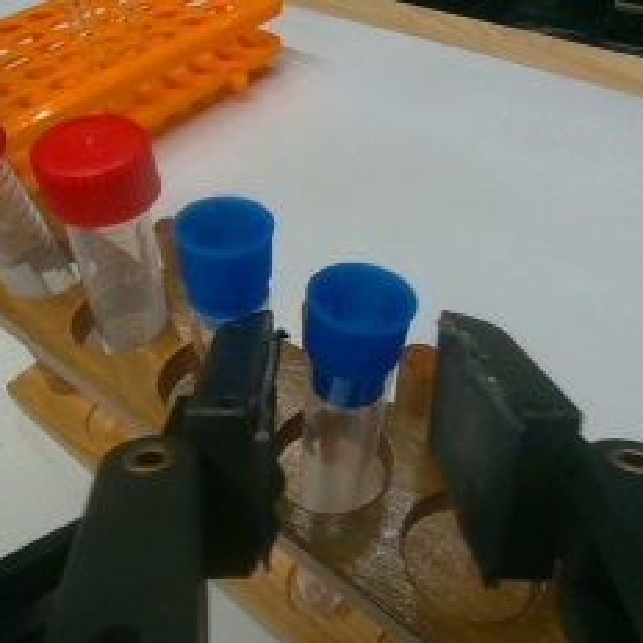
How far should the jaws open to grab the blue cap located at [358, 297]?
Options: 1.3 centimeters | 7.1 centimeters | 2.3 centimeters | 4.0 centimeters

1.3 centimeters

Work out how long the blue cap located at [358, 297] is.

1.9 centimeters

